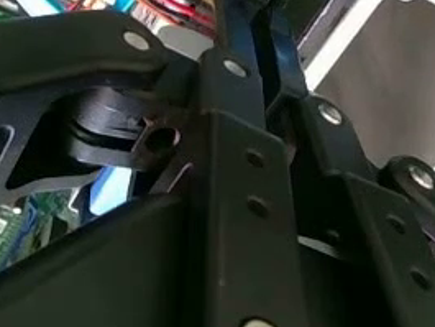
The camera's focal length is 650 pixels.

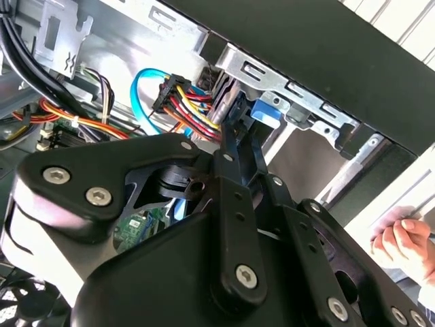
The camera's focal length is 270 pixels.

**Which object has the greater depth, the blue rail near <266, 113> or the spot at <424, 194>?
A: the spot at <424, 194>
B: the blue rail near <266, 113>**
A

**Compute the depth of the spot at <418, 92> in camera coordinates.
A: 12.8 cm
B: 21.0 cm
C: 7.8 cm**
A

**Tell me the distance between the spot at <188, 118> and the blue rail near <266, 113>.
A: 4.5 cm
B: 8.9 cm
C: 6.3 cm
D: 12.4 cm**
A

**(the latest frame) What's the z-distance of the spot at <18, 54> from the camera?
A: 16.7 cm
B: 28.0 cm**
A

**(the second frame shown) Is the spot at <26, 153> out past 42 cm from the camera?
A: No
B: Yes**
A

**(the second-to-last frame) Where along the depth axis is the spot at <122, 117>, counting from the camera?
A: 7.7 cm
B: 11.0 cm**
B

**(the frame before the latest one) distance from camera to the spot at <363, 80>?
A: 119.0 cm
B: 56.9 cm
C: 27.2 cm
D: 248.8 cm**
C

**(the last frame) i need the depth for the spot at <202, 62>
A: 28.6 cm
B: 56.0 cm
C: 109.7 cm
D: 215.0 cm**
A

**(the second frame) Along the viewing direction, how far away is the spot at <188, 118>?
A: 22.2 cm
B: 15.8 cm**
B

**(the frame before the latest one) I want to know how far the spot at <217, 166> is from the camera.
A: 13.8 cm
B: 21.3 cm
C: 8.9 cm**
C

